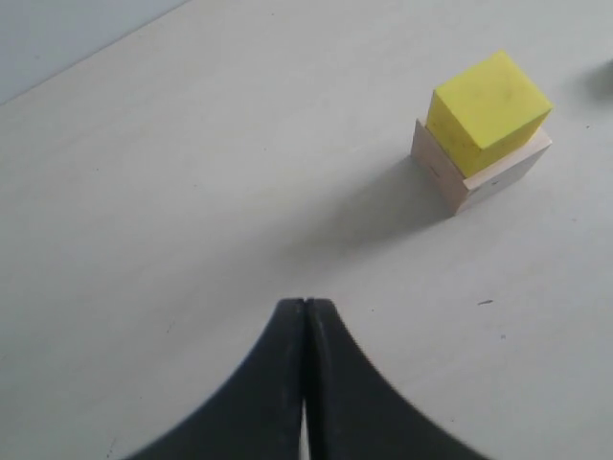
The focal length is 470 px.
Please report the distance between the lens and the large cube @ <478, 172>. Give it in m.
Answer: 0.390 metres
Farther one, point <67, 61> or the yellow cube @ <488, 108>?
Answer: Point <67, 61>
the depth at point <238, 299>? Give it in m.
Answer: 0.475 metres
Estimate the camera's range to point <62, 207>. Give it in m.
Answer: 0.538 metres
